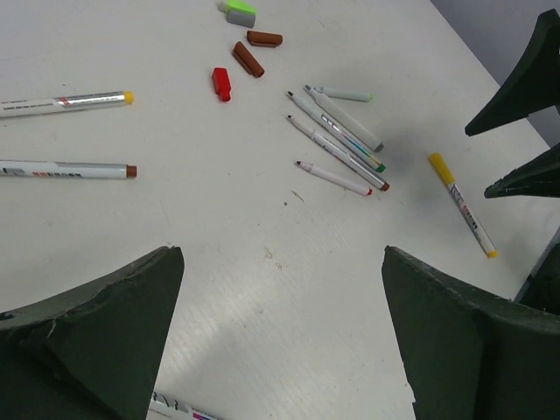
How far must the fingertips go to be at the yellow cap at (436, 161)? 34.5 centimeters
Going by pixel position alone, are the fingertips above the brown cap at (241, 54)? no
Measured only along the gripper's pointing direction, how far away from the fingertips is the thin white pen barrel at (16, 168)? 8.9 centimeters
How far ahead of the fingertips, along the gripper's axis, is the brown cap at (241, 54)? 27.5 centimeters
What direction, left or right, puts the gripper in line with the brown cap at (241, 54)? left
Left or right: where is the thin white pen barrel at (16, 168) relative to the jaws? left
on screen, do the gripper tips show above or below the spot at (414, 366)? above
